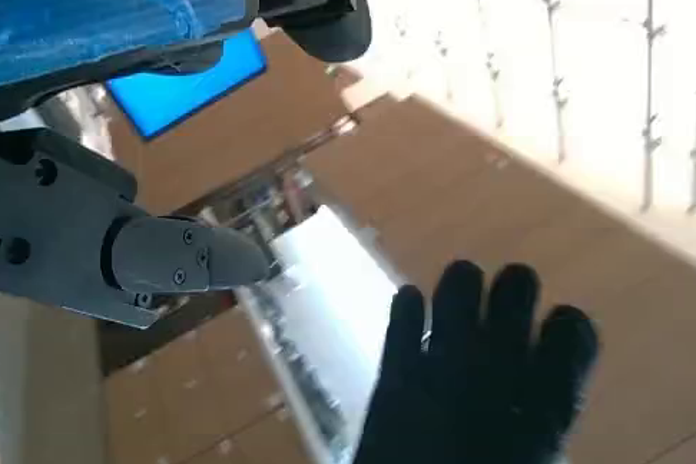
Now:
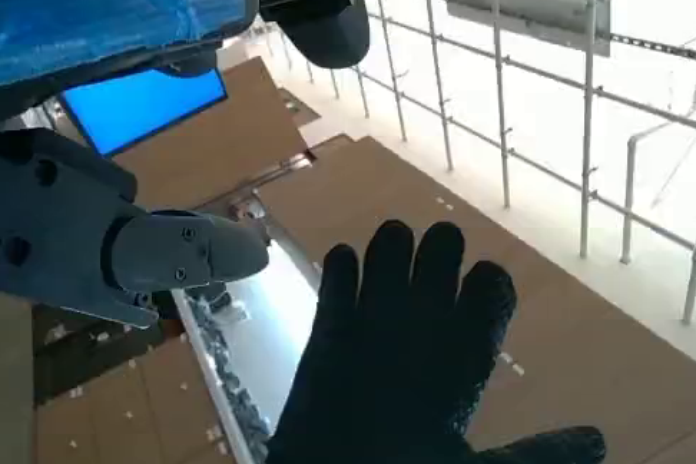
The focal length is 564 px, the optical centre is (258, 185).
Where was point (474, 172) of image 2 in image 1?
[525, 126]
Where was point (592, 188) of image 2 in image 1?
[655, 136]
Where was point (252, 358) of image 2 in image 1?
[309, 325]
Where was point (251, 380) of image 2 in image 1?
[308, 346]
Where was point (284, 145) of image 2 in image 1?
[326, 112]
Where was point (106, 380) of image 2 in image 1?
[166, 352]
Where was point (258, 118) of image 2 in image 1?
[299, 85]
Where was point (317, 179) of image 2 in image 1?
[362, 145]
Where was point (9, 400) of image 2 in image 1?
[76, 374]
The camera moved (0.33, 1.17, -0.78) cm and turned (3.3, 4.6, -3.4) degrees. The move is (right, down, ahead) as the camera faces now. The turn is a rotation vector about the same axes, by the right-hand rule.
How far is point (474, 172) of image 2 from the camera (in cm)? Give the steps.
Same point in image 1: (525, 126)
Lens distortion: small
Without the rotation = (525, 126) rotated by (-3.3, -4.6, 3.4) degrees = (473, 174)
Parallax in y = 174 − 172 = 2 px, too small to triangulate
Depth by eye ≈ 391.8 cm
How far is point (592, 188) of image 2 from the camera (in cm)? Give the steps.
Same point in image 1: (655, 136)
Lens distortion: small
Without the rotation = (655, 136) rotated by (-3.3, -4.6, 3.4) degrees = (591, 191)
Parallax in y = 191 − 188 = 3 px, too small to triangulate
Depth by eye ≈ 311.0 cm
